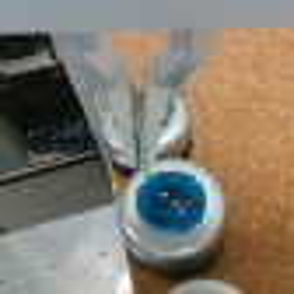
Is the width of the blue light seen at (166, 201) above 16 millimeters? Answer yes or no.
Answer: Yes
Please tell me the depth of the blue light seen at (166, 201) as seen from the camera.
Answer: Around 21.3 centimeters.
